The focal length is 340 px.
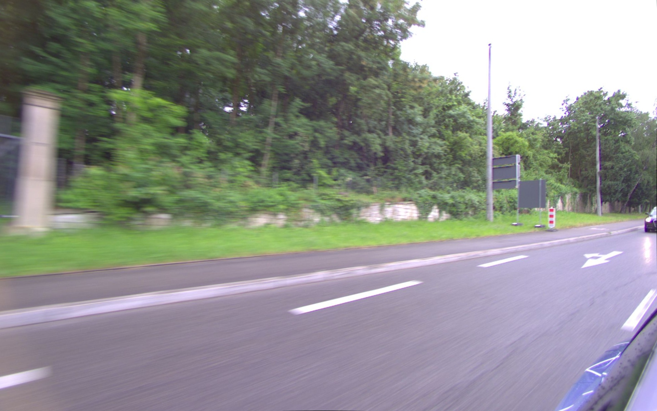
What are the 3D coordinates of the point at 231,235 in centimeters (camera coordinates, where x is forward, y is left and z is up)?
(1009, 276, -98)

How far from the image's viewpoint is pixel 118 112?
14011mm

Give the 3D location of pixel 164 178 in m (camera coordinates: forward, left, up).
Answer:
(10.74, 5.04, 0.69)

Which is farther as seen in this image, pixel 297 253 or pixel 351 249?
pixel 351 249

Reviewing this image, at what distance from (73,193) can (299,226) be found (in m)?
7.25

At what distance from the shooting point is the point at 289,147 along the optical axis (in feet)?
55.2

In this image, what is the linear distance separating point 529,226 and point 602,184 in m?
29.2

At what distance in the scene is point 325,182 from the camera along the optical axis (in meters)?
16.9

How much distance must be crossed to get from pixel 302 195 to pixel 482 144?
20.1m

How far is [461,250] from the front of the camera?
1045 centimetres

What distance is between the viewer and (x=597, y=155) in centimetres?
4108

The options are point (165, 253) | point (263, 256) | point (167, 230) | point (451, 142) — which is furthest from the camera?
point (451, 142)

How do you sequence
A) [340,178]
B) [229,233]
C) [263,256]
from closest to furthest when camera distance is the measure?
[263,256]
[229,233]
[340,178]

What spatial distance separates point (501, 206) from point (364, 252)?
20.5 m

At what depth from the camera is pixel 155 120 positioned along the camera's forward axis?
1282cm

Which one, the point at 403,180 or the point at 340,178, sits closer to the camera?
the point at 340,178

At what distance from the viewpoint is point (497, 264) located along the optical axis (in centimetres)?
862

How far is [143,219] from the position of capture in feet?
33.0

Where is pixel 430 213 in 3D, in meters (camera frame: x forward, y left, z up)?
(20.30, -6.37, -0.67)

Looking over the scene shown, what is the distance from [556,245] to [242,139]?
44.7 feet

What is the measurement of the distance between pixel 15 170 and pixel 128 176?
255cm

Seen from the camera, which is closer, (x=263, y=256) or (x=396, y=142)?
(x=263, y=256)

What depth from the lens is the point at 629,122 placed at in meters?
43.6
